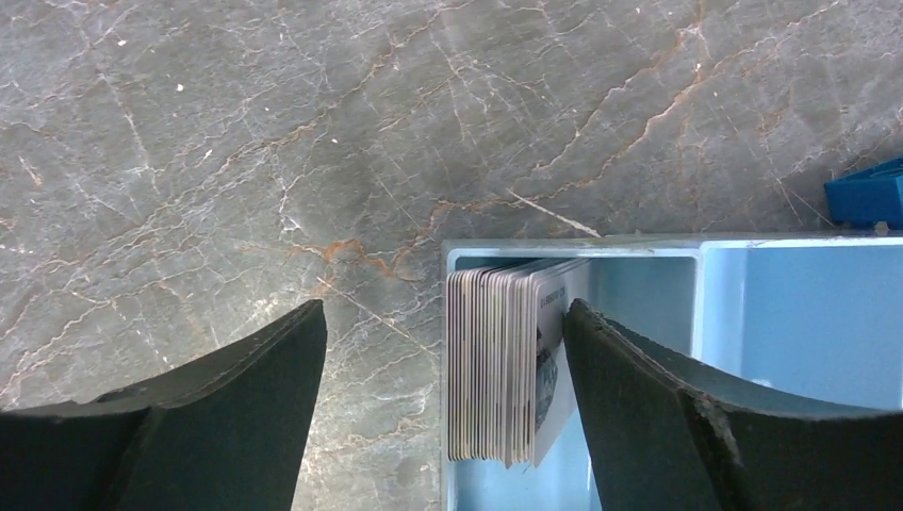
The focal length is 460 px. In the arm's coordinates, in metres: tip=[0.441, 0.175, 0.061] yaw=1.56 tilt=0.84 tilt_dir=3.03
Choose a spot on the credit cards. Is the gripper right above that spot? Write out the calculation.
Credit cards: pixel (501, 362)
Where the gripper would land: (444, 308)
Gap right in the image ≈ 0.014 m
Gap up in the image ≈ -0.013 m
Image right, in the arm's axes = (cos(yaw), sin(yaw)) = (cos(1.56), sin(1.56)) = (0.011, 1.000)
Image up, in the arm's axes = (-sin(yaw), cos(yaw)) = (-1.000, 0.011)
Move = gap right × image right + gap up × image up = 0.014 × (0.011, 1.000) + (-0.013) × (-1.000, 0.011) = (0.013, 0.014) m
Goal = tip + move = (0.441, 0.175) + (0.013, 0.014) = (0.454, 0.189) m
Length of the move = √(0.013² + 0.014²) = 0.019 m
Lined up (within 0.02 m)? 0.019 < 0.02, so yes
